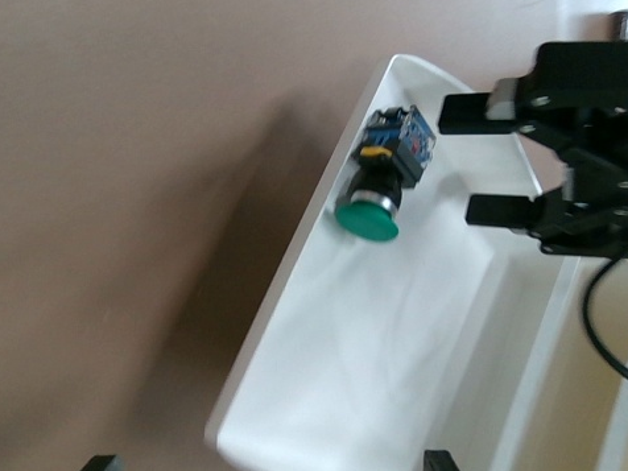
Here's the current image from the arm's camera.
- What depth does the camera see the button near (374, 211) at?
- Roughly 29.2 cm.
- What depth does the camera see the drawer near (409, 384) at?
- Roughly 38.6 cm.
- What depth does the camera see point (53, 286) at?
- Roughly 25.7 cm.
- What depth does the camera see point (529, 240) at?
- Roughly 44.0 cm.
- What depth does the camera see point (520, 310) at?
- Roughly 42.1 cm.
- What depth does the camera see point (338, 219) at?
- Roughly 31.0 cm.
